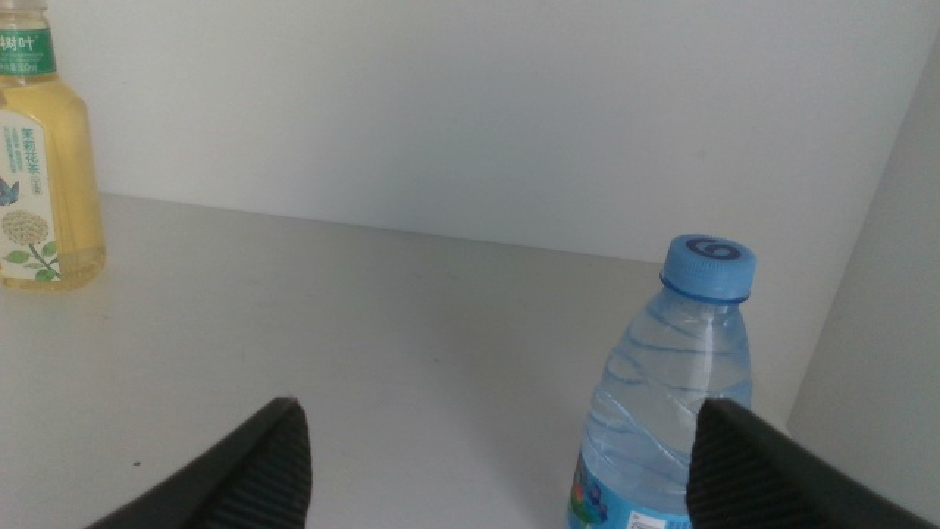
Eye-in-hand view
Operator: Am I, at my fingertips, closer than 0.07 m to the blue cap?
Robot: Nope.
Operator: Check whether the pale-yellow tea bottle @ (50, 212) sits less than 0.2 m away from the jaw tips.
Robot: Nope.
